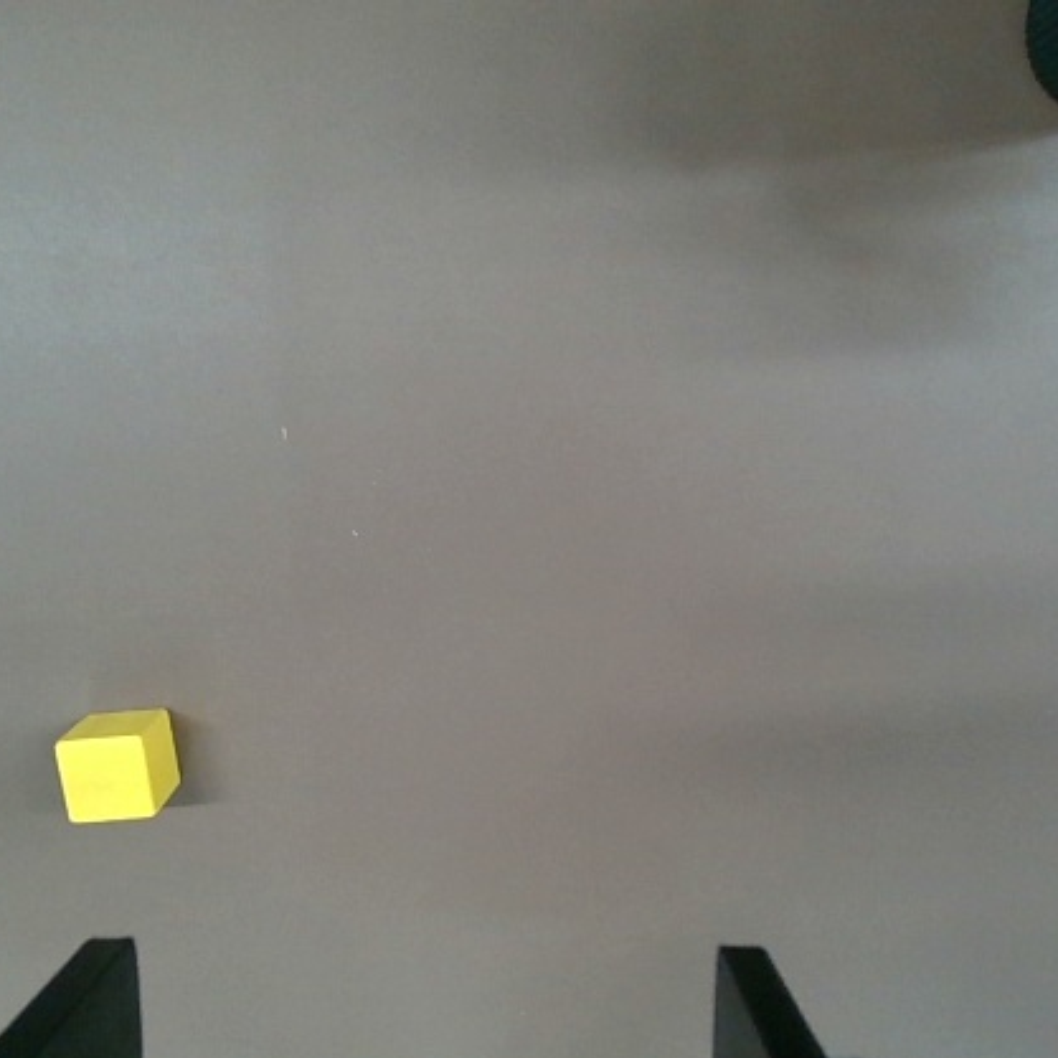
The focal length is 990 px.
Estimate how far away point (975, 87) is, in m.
0.516
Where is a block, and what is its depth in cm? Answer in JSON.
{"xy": [117, 764], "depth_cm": 53.8}
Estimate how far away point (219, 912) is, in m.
0.615
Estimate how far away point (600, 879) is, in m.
0.612
